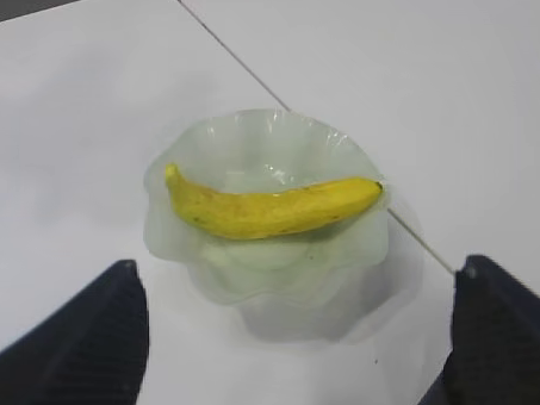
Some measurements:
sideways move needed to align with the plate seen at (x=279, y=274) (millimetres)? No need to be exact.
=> left by 11 millimetres
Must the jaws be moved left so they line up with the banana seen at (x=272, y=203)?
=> yes
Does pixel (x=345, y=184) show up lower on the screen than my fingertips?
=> no
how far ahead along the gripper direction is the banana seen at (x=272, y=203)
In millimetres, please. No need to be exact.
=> 330 millimetres
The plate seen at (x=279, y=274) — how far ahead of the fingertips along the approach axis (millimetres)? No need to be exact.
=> 303 millimetres
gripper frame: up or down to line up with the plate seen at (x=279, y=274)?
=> down
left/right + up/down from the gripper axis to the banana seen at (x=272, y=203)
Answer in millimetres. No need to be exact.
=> left by 16 millimetres / down by 172 millimetres
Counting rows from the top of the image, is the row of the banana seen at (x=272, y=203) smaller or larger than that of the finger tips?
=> smaller
